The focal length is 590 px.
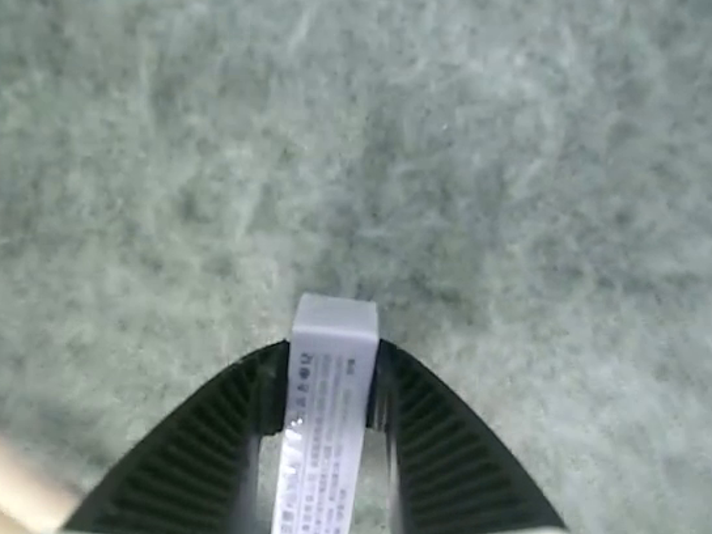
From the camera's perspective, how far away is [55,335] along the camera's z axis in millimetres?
139

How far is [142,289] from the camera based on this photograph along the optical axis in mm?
134

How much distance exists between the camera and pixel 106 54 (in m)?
0.115

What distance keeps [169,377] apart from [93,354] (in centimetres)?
1.8

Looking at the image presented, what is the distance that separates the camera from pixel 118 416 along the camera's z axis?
0.481 ft

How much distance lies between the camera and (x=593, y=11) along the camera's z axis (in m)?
0.109

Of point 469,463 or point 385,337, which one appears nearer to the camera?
point 469,463

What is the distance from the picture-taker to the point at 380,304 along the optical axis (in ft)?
0.435

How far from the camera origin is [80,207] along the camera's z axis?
0.127m

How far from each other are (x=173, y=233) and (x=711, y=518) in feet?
0.496

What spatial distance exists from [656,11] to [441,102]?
0.138ft

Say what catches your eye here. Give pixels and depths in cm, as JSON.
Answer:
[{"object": "pale strip", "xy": [318, 449], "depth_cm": 12.3}]

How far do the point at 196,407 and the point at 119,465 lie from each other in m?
0.017

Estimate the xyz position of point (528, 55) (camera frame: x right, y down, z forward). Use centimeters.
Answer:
(3.3, -4.0, 11.2)

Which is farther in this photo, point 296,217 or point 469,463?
point 296,217

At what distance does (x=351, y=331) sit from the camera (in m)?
0.114

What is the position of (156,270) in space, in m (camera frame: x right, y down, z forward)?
(-0.044, 0.001, 0.132)
